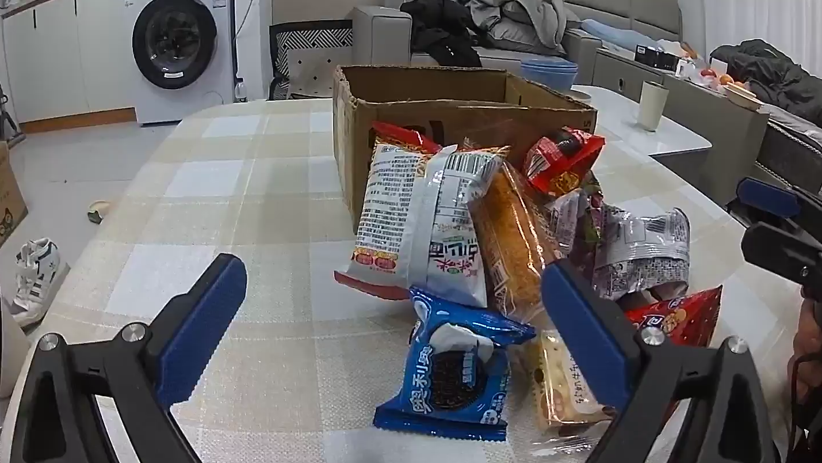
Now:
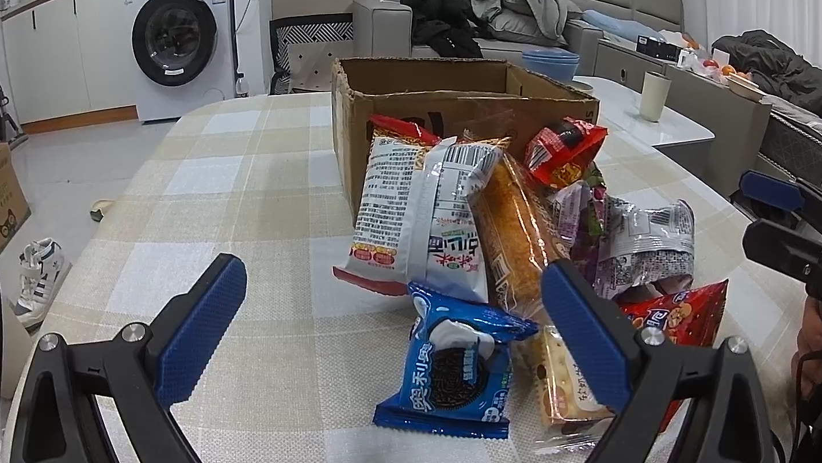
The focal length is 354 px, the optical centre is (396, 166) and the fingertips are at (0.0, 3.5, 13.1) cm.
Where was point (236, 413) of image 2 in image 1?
[235, 414]
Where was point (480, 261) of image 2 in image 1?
[479, 266]
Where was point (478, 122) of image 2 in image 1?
[478, 130]
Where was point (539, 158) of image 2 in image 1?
[538, 166]
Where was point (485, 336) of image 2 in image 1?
[484, 339]
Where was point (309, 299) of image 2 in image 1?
[308, 302]
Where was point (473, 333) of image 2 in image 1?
[472, 337]
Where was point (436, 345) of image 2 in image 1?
[437, 348]
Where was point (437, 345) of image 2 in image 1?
[437, 348]
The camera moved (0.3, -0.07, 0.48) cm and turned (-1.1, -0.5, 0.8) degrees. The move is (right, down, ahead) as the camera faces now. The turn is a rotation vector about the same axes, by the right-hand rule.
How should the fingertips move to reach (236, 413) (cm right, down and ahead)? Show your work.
In image 1: (235, 414)
Lens distortion: too large to triangulate
Depth by eye ≈ 17.4 cm
Right of the camera ≈ -10.6 cm
Down from the camera ≈ 16.4 cm
Offset = (right, down, depth) − fingertips = (-10.6, 16.4, 17.4) − (0.0, 3.5, 13.1) = (-10.6, 12.9, 4.3) cm
Between the fingers? no
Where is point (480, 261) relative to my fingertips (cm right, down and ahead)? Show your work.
In image 1: (479, 266)
Lens distortion: small
With the camera's turn undone = (479, 266) rotated by (1.1, 0.5, -0.8) degrees = (483, 258)
Parallax in x = 483 − 480 = 3 px, too small to triangulate
Depth by eye ≈ 20.7 cm
Right of the camera ≈ 5.1 cm
Down from the camera ≈ 5.8 cm
Offset = (right, down, depth) − fingertips = (5.1, 5.8, 20.7) − (0.0, 3.5, 13.1) = (5.1, 2.3, 7.6) cm
Between the fingers? no
